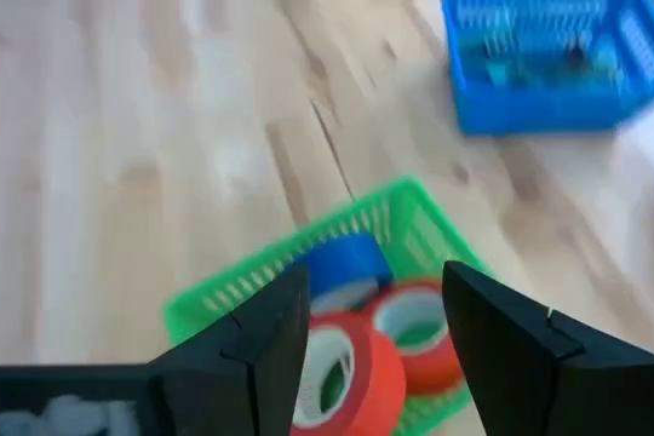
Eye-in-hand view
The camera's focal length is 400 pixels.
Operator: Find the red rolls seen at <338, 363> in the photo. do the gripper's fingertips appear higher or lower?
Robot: higher
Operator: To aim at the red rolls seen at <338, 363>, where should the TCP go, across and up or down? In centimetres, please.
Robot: 2 centimeters left, 8 centimeters down
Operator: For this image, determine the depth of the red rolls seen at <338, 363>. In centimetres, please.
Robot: 19 centimeters
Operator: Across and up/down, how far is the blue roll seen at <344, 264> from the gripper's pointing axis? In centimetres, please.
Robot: 1 centimeter left, 4 centimeters down
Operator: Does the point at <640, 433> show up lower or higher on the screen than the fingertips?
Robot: lower
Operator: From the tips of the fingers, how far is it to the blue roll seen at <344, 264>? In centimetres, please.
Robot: 9 centimeters
